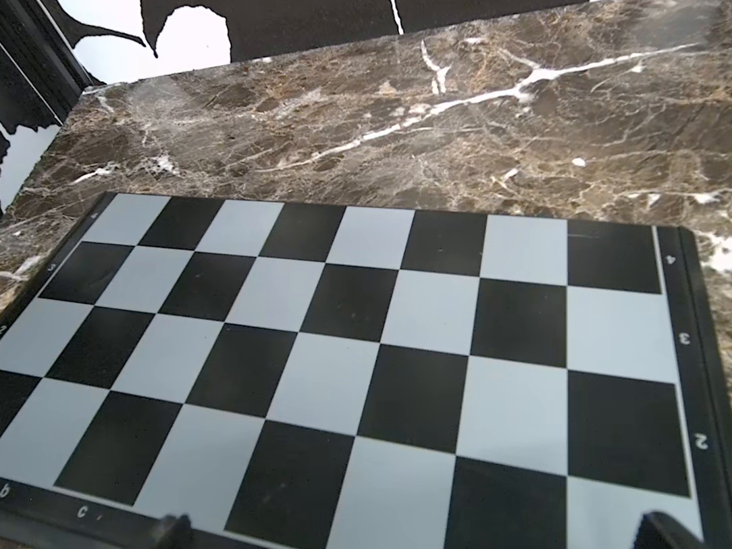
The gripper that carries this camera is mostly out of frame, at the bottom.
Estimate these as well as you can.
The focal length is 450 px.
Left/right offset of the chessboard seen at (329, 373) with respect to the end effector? 2.6 centimeters to the left
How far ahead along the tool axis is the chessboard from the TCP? around 6.3 centimeters
